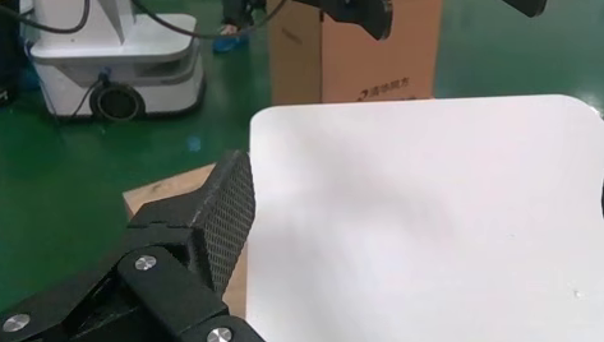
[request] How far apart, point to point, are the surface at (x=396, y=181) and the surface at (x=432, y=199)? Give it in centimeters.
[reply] 6.2
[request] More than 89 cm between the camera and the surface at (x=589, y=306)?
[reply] No.
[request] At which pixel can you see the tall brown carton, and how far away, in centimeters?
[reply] (x=364, y=63), 158.8 cm
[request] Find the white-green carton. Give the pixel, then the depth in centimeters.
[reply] White-green carton not visible.
